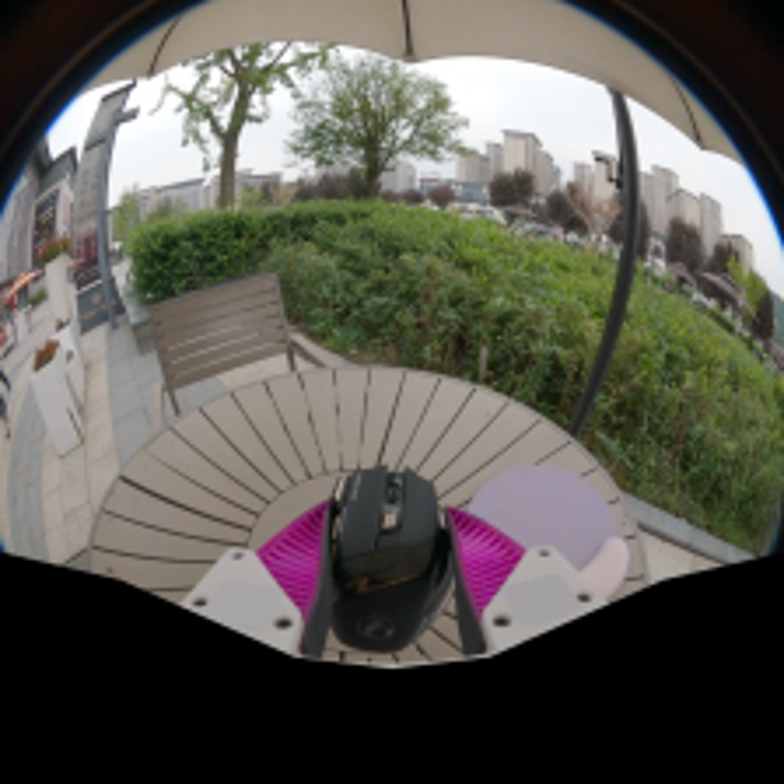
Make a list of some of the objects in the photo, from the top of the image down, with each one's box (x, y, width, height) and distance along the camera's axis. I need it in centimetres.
- brown slatted chair: [150, 273, 151, 143]; 89.6 cm
- purple mouse pad: [469, 466, 151, 104]; 36.0 cm

